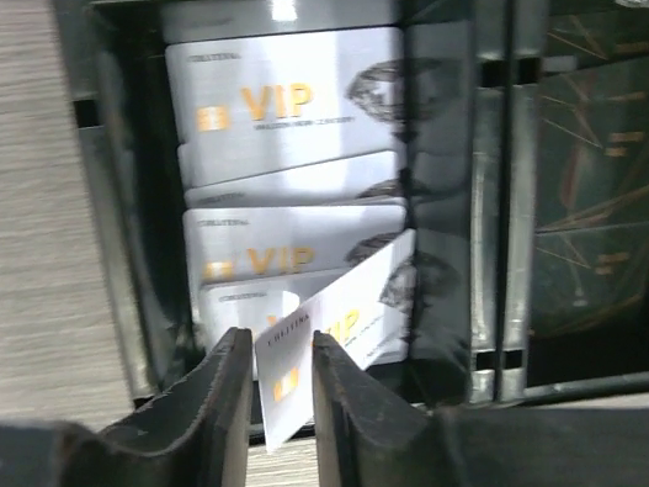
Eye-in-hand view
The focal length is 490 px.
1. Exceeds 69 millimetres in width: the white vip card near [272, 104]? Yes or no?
no
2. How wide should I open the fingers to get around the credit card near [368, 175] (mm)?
14 millimetres
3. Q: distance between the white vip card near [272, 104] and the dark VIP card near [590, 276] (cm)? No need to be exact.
17 centimetres
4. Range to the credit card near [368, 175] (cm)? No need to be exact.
19 centimetres
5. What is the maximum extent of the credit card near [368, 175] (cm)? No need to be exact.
9 centimetres
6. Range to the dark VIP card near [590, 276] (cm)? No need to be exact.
23 centimetres
